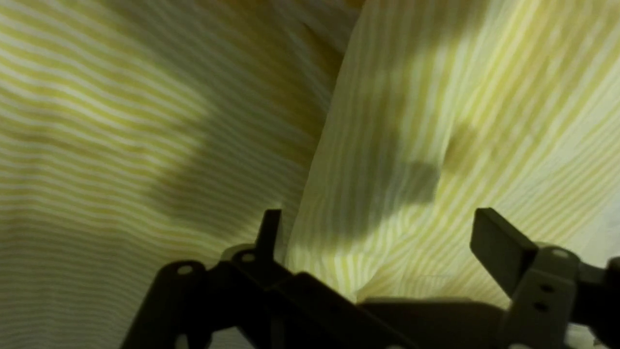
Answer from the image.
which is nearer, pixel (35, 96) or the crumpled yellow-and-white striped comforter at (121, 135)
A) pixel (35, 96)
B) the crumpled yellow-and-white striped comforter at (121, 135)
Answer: A
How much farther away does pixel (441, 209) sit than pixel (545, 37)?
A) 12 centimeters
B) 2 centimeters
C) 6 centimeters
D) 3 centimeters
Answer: C
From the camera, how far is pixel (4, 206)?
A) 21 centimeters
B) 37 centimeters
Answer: A
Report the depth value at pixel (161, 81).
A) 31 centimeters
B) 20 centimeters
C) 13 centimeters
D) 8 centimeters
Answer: B
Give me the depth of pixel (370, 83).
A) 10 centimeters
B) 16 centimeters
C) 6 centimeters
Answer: B
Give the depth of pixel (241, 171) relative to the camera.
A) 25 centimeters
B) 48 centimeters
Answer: A
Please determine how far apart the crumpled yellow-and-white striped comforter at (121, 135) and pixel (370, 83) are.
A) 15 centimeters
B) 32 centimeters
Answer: A
